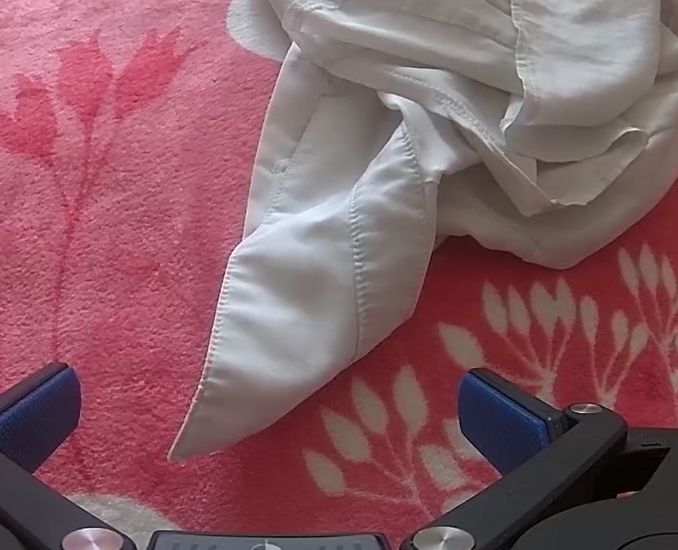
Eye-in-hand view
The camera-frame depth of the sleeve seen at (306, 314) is 0.210 metres.
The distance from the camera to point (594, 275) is 0.255 metres.
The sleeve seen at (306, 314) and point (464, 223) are 0.078 metres apart.
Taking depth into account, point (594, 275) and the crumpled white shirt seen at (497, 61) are 0.109 metres apart.
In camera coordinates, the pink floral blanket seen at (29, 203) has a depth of 0.252 metres.
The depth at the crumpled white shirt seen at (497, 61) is 0.261 metres.
